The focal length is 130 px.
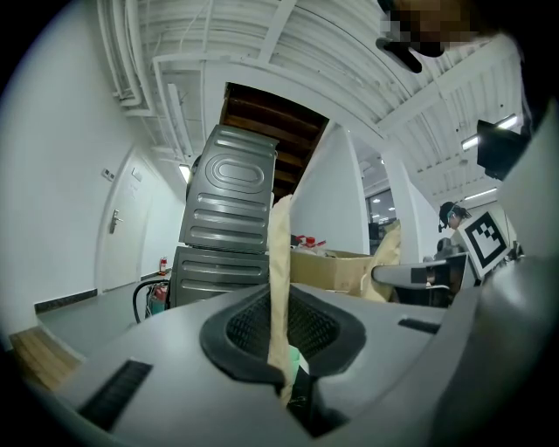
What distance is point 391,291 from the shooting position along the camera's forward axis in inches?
5.84

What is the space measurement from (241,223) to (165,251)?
342.9 centimetres

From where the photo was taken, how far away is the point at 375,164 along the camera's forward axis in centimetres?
262.2

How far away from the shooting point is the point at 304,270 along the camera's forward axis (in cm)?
74.4

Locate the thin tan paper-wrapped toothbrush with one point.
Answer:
(279, 262)

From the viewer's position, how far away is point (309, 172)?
199.0 cm

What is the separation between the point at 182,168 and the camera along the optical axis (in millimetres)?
2056

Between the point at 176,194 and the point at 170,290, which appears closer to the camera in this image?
the point at 170,290

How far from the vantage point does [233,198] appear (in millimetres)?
709

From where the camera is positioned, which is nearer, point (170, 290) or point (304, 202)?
point (170, 290)

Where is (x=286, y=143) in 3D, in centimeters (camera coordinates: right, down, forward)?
(10.3, -102.3, 157.0)

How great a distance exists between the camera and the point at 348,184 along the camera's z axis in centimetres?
122.7

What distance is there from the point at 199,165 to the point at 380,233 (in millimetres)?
1799

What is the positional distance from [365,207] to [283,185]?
1.30m

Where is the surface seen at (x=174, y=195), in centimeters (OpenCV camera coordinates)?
(-270.2, -69.3, 284.7)

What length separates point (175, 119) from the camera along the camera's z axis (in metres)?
1.13

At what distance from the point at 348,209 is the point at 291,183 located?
1.06m

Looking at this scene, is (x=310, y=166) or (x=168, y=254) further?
(x=168, y=254)
